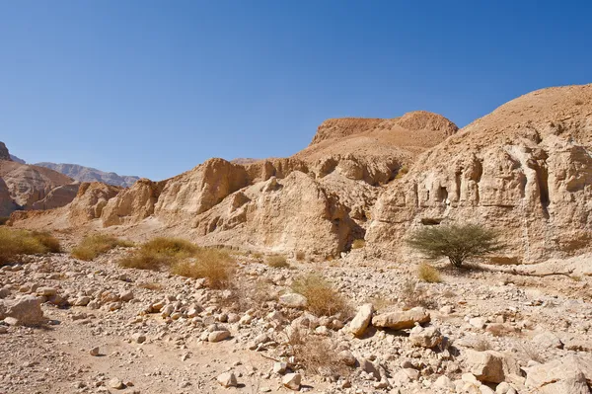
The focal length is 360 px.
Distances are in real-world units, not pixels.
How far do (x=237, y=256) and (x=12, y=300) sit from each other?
11919 mm

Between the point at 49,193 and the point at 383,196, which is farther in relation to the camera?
the point at 49,193

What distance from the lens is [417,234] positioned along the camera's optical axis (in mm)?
14289

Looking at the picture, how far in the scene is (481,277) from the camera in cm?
1141

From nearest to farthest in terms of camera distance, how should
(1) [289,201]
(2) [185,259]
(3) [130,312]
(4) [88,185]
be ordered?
(3) [130,312] < (2) [185,259] < (1) [289,201] < (4) [88,185]

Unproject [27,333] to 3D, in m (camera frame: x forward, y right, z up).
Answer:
(5.11, -3.83, -1.94)

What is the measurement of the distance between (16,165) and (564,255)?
91025 millimetres

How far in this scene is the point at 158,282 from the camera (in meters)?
9.41

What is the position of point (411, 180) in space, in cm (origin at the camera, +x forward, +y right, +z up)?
(1672, 541, 78)

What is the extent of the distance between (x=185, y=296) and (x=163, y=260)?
18.9 ft

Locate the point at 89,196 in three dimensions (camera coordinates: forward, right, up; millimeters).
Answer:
(37469, -21620, 103)

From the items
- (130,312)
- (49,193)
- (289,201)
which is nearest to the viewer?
(130,312)

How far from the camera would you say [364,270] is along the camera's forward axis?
13.6 metres

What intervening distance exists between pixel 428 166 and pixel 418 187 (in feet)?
5.00

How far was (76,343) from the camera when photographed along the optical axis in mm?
5066

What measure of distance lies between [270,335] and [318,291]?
58.9 inches

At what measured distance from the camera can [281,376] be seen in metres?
4.16

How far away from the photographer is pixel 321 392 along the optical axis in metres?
3.84

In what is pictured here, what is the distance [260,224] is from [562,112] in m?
16.6

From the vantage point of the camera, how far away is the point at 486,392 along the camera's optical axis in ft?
12.4

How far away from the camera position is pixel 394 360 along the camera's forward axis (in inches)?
182

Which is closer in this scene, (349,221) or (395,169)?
(349,221)

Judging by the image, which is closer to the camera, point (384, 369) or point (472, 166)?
point (384, 369)
